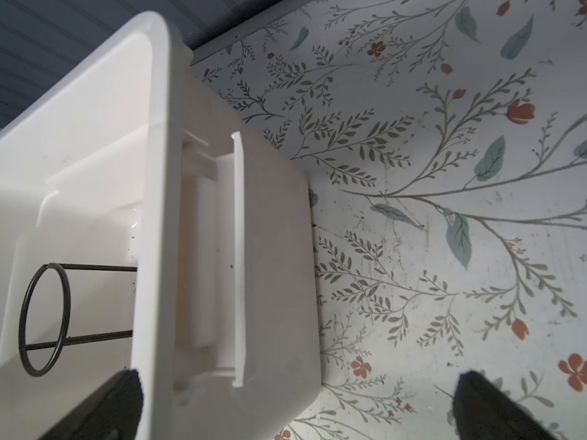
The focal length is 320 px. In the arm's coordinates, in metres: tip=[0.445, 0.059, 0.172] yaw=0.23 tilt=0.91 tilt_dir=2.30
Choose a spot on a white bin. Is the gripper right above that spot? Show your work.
White bin: at (128, 175)
Where the gripper would land: (414, 342)
Error right in the image ≈ -0.234 m
Error up in the image ≈ 0.138 m
Image right, in the arm's axes = (cos(yaw), sin(yaw)) = (cos(0.23), sin(0.23)) = (0.974, 0.228)
Image up, in the arm's axes = (-sin(yaw), cos(yaw)) = (-0.228, 0.974)
Move = error right · image right + error up · image up = -0.234 · (0.974, 0.228) + 0.138 · (-0.228, 0.974) = (-0.259, 0.081) m
New position = tip + move = (0.445, 0.059) + (-0.259, 0.081) = (0.186, 0.140) m
Length of the move = √((-0.259)² + 0.081²) = 0.271 m
Lined up (within 0.02 m)? 0.271 ≥ 0.02, so no
